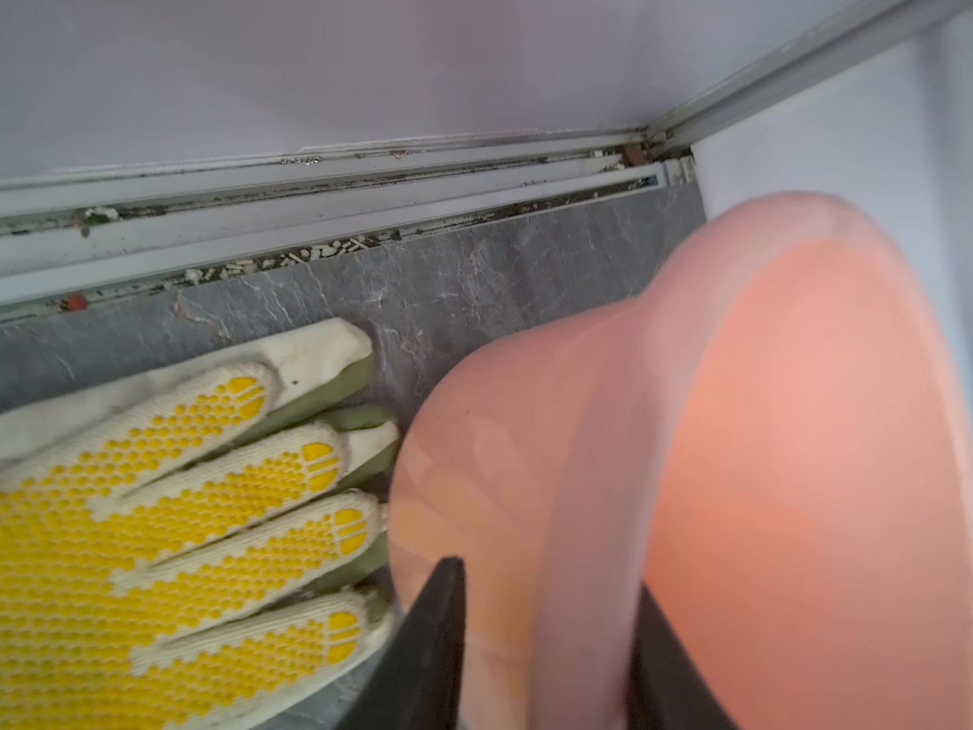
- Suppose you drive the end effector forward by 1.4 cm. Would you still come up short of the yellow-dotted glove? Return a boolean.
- True
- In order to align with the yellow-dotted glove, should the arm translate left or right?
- Left, I think.
